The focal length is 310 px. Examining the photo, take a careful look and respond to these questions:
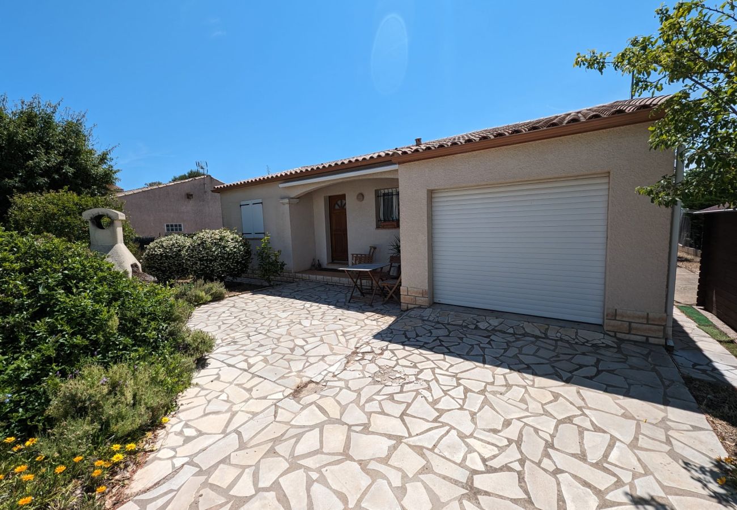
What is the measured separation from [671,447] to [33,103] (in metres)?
18.6

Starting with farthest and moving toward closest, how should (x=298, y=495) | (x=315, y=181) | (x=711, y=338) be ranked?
1. (x=315, y=181)
2. (x=711, y=338)
3. (x=298, y=495)

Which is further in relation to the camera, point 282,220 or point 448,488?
point 282,220

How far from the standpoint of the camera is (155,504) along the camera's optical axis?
209 centimetres

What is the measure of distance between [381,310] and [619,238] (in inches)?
168

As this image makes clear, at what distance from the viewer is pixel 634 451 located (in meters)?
2.46

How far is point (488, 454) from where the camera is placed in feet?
8.17

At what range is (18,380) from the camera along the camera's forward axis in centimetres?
251

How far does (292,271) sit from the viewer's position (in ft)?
34.7

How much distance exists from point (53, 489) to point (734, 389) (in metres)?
6.21

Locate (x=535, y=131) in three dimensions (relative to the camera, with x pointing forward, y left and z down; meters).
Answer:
(4.59, -2.51, -1.86)

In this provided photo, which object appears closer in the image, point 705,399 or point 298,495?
point 298,495

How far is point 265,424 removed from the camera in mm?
2949

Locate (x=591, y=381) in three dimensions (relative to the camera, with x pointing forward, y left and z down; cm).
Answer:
(351, -256, 145)

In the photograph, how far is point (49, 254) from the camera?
11.1 feet

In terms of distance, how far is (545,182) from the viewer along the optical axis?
4.95 meters

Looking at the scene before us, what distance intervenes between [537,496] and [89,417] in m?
3.45

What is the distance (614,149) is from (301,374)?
17.0ft

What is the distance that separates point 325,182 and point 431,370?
21.2 ft

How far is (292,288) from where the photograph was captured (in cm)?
928

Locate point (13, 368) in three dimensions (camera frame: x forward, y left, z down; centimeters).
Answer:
(249, 289, 93)

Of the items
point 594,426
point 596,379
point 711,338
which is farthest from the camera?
point 711,338

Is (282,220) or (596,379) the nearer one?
(596,379)
